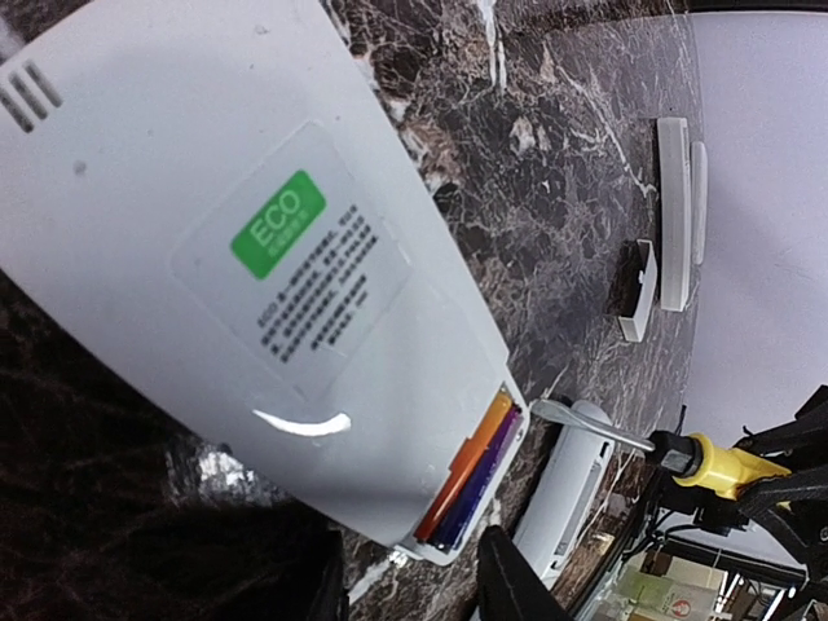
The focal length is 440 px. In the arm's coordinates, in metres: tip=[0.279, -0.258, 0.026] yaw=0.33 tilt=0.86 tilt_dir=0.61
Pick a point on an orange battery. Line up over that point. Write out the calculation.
Orange battery: pixel (472, 449)
Where the gripper would land: (413, 547)
Gap right in the image ≈ 0.017 m
Gap up in the image ≈ 0.019 m
Image right, in the arm's axes = (cos(yaw), sin(yaw)) = (cos(0.33), sin(0.33)) = (0.946, 0.324)
Image up, in the arm's axes = (-sin(yaw), cos(yaw)) = (-0.324, 0.946)
Move = gap right × image right + gap up × image up = 0.017 × (0.946, 0.324) + 0.019 × (-0.324, 0.946) = (0.010, 0.023) m
New position = tip + move = (0.279, -0.258) + (0.010, 0.023) = (0.289, -0.235) m
Distance to move = √(0.010² + 0.023²) = 0.025 m
Lined up before moving (within 0.02 m)? 0.025 ≥ 0.02, so no
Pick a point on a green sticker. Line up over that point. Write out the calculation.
Green sticker: pixel (291, 210)
Where the gripper would land: (413, 547)
Gap right in the image ≈ -0.027 m
Gap up in the image ≈ 0.074 m
Image right, in the arm's axes = (cos(yaw), sin(yaw)) = (cos(0.33), sin(0.33)) = (0.946, 0.324)
Image up, in the arm's axes = (-sin(yaw), cos(yaw)) = (-0.324, 0.946)
Move = gap right × image right + gap up × image up = -0.027 × (0.946, 0.324) + 0.074 × (-0.324, 0.946) = (-0.050, 0.061) m
New position = tip + move = (0.279, -0.258) + (-0.050, 0.061) = (0.229, -0.197) m
Distance to move = √((-0.050)² + 0.061²) = 0.079 m
Lined up before moving (within 0.02 m)? 0.079 ≥ 0.02, so no
